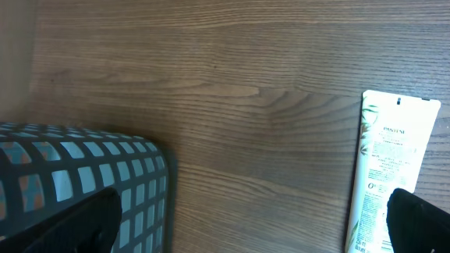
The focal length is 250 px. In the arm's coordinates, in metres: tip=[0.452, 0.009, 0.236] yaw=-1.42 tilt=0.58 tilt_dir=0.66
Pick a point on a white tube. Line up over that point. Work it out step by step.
White tube: pixel (399, 115)
Spot straight below the gripper: (306, 148)
Error right in the image ≈ 0.103 m
Error up in the image ≈ 0.041 m
Image right, in the arm's axes = (cos(yaw), sin(yaw)) = (cos(-1.42), sin(-1.42)) = (0.150, -0.989)
Image up, in the arm's axes = (-sin(yaw), cos(yaw)) = (0.989, 0.150)
Move = error right * image right + error up * image up = 0.103 * (0.150, -0.989) + 0.041 * (0.989, 0.150) = (0.056, -0.096) m
Target = tip + move = (0.452, 0.009) + (0.056, -0.096) = (0.508, -0.087) m
Length of the move = sqrt(0.056^2 + (-0.096)^2) = 0.111 m
Lined up before moving (within 0.02 m)? 0.111 >= 0.02, so no
